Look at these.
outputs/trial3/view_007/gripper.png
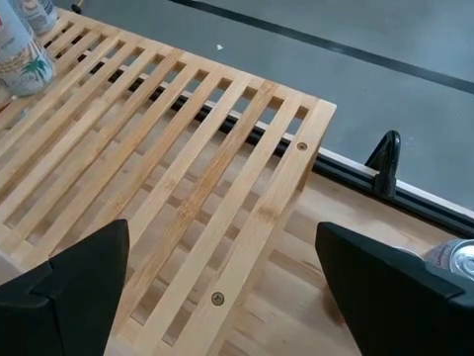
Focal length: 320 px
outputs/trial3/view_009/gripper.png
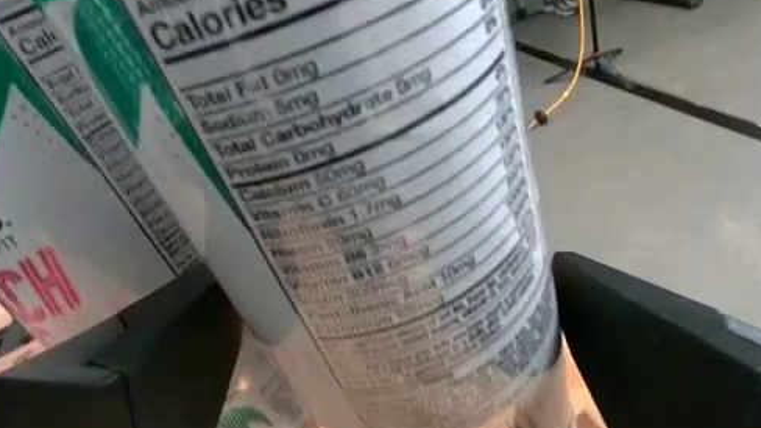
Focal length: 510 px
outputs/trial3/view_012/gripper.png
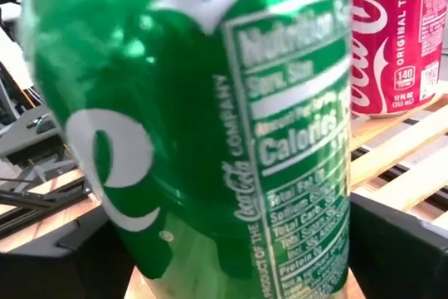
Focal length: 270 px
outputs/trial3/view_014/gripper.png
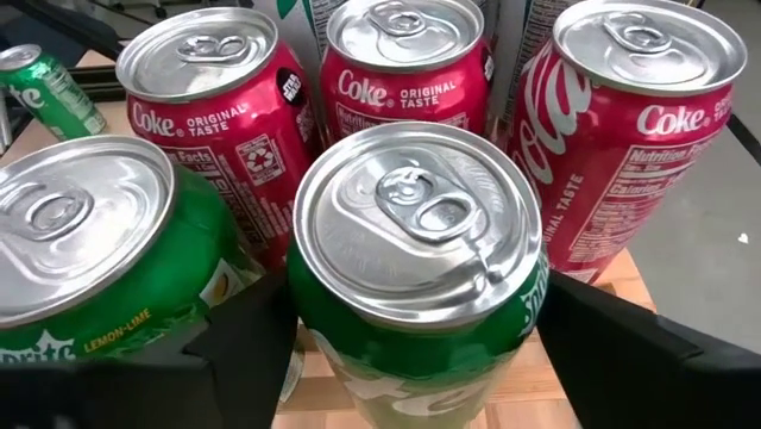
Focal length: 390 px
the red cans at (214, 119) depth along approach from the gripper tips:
0.029 meters
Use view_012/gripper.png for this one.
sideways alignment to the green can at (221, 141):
0.010 meters to the left
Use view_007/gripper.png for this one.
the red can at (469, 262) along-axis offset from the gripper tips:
0.123 meters
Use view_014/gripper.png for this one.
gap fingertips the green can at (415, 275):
0.034 meters
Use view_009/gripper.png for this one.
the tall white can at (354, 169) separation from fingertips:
0.051 meters
